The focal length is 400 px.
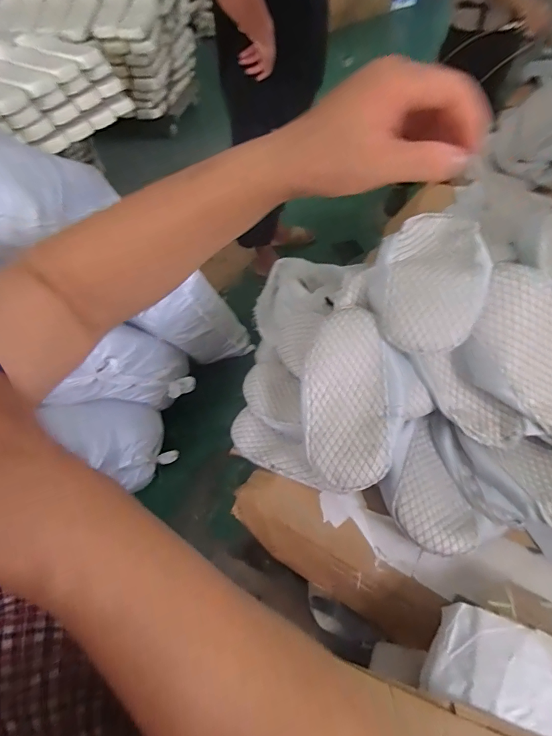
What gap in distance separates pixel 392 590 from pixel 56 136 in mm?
2339

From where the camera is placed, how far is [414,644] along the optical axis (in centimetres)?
62.0

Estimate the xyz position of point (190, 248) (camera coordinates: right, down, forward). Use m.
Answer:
(-0.064, -0.090, 0.304)

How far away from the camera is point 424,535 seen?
648mm

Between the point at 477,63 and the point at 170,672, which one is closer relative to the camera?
the point at 170,672

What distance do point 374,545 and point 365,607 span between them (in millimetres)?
101

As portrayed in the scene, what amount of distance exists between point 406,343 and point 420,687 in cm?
49.0

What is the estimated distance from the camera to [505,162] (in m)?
1.351

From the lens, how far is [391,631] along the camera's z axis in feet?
2.134

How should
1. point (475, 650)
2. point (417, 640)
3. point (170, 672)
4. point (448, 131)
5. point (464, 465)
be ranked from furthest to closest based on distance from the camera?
1. point (464, 465)
2. point (417, 640)
3. point (475, 650)
4. point (448, 131)
5. point (170, 672)

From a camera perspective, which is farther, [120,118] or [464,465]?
[120,118]

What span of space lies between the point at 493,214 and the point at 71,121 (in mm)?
2018

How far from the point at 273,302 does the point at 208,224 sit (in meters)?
1.339

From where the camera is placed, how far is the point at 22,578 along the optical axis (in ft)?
0.418

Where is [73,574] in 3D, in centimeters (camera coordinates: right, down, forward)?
(-6.6, 6.7, 13.0)

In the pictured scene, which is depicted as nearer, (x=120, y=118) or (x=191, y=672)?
(x=191, y=672)

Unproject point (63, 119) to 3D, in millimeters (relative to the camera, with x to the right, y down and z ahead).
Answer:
(-1042, -1217, 1970)

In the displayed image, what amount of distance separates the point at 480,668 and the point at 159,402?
125.1cm

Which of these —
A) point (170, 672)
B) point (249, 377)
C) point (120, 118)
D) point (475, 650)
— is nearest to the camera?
point (170, 672)

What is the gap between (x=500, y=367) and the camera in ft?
2.182

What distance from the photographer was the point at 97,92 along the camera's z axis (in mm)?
2124

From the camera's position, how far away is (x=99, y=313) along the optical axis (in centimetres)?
32.4

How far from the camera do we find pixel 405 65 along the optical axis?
22.8cm
